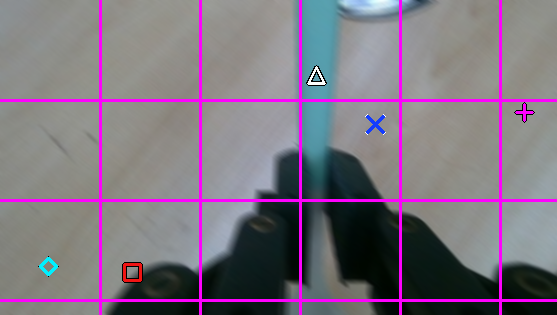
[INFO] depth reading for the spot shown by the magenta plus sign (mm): 193
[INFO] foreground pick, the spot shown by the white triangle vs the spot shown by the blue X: spot shown by the white triangle
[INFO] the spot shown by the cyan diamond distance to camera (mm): 204
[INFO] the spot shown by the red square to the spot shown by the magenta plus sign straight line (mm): 277
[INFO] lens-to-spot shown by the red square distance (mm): 197
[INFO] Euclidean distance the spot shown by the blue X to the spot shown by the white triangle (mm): 131
